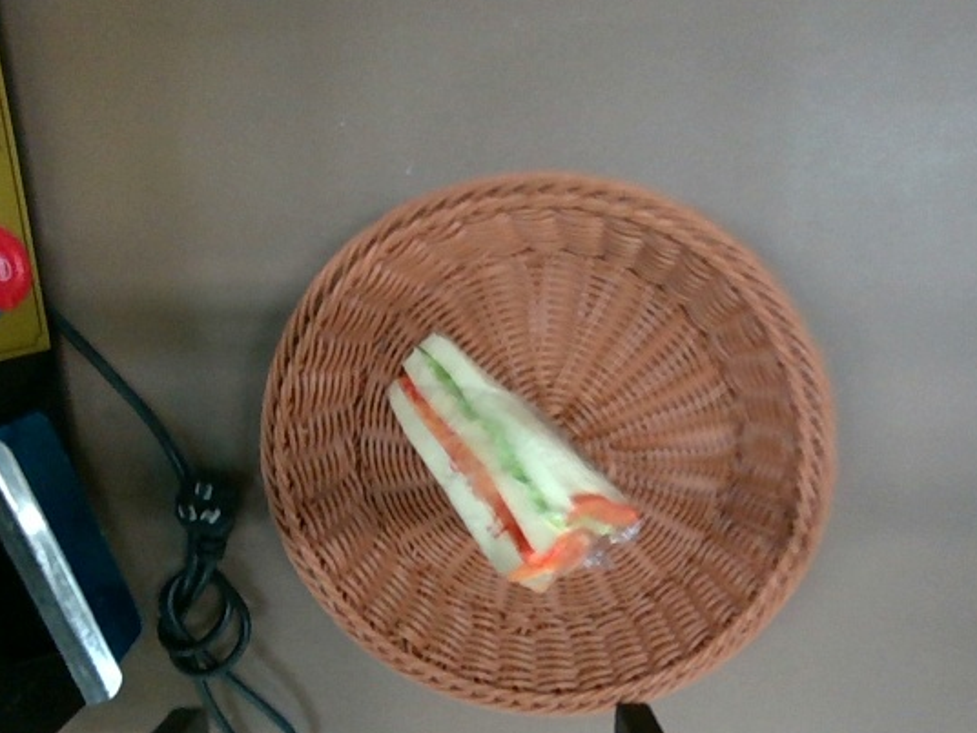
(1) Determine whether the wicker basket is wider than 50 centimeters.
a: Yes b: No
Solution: b
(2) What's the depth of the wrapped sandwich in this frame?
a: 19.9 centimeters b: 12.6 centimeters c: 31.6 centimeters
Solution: c
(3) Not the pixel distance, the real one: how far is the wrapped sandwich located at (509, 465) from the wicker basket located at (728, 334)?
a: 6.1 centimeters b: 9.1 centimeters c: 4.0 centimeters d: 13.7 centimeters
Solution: d
